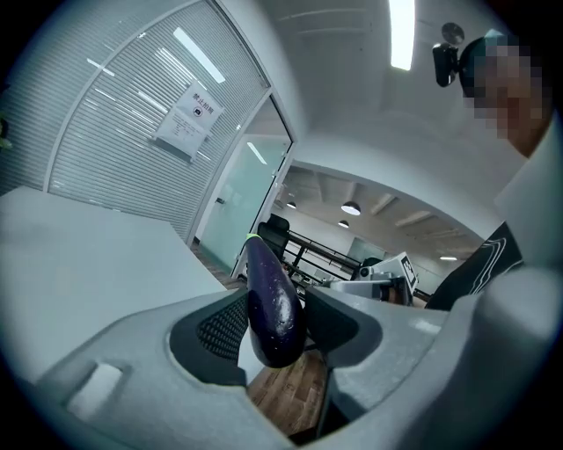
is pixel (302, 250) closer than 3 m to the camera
Yes.

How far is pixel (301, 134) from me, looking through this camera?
2.01 m.

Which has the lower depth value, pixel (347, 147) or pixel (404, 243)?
Pixel (347, 147).

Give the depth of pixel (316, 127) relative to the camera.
2.13 m.

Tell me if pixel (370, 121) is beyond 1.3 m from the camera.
Yes.

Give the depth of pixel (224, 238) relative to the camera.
2.17 m.

